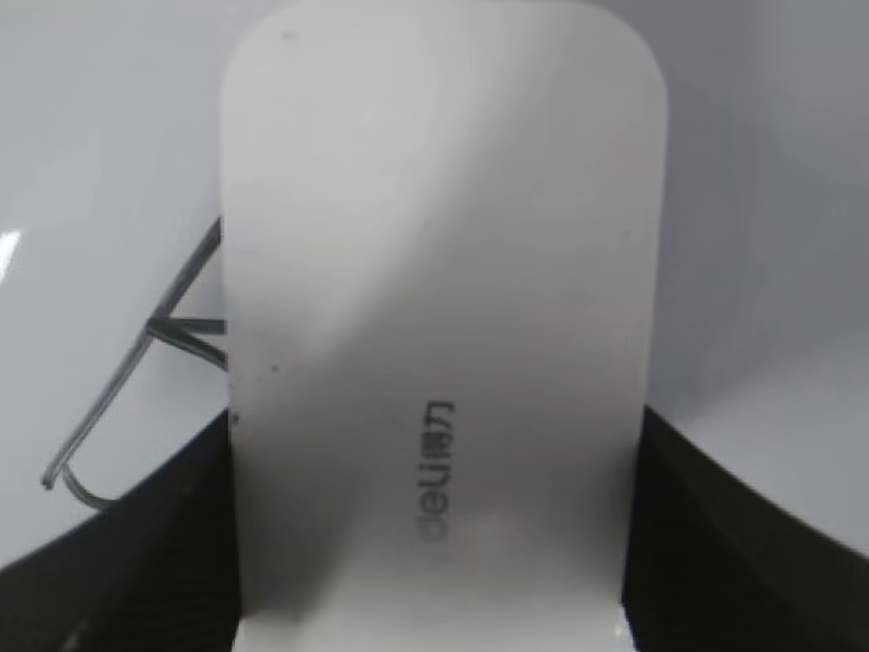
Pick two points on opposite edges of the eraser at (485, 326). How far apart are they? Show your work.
Physical size ≈ 6.2 cm
Opposite edges: (227, 326), (651, 326)
Size in the image = 651 - 227 = 424 px
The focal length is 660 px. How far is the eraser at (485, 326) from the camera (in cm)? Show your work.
Distance = focal length · physical size / size in the image = 660 · 6.2 / 424 = 9.7 cm
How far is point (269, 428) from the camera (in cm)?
9.8
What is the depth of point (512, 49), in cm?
9.2
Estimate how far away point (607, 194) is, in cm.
9.4
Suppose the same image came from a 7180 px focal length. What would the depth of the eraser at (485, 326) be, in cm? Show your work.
Distance = focal length · physical size / size in the image = 7180 · 6.2 / 424 = 105.0 cm
